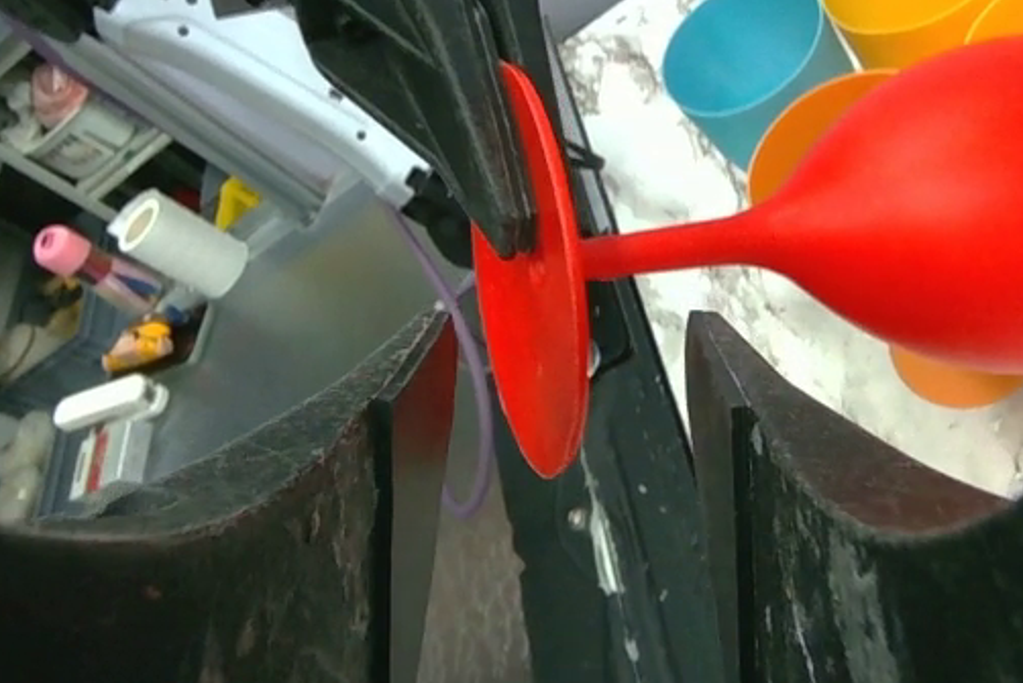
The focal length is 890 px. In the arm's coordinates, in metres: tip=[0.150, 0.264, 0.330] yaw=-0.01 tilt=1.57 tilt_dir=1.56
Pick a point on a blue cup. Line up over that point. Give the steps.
Blue cup: at (755, 49)
Spot straight below the gripper: (574, 325)
Offset right in the image ≈ -0.017 m, ignoring height (the point only appears right of the landing spot because of the viewpoint)
Offset up in the image ≈ 0.271 m
Image right, in the arm's axes = (cos(yaw), sin(yaw)) = (cos(-0.01), sin(-0.01)) = (1.000, -0.010)
Image up, in the arm's axes = (-sin(yaw), cos(yaw)) = (0.010, 1.000)
Move = offset right × image right + offset up × image up = -0.017 × (1.000, -0.010) + 0.271 × (0.010, 1.000) = (-0.014, 0.271) m
Target = tip + move = (0.150, 0.264) + (-0.014, 0.271) = (0.136, 0.535) m
Length of the move = √((-0.014)² + 0.271²) = 0.271 m
Already lined up (within 0.02 m)? 0.271 ≥ 0.02, so no
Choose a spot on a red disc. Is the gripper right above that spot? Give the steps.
Red disc: at (532, 284)
Spot straight below the gripper: (574, 325)
Offset right in the image ≈ -0.012 m
Offset up in the image ≈ 0.016 m
Image right, in the arm's axes = (cos(yaw), sin(yaw)) = (cos(-0.01), sin(-0.01)) = (1.000, -0.010)
Image up, in the arm's axes = (-sin(yaw), cos(yaw)) = (0.010, 1.000)
Move = offset right × image right + offset up × image up = -0.012 × (1.000, -0.010) + 0.016 × (0.010, 1.000) = (-0.012, 0.016) m
Target = tip + move = (0.150, 0.264) + (-0.012, 0.016) = (0.138, 0.280) m
Length of the move = √((-0.012)² + 0.016²) = 0.02000 m
Lined up (within 0.02 m)? 0.02000 ≥ 0.02, so no
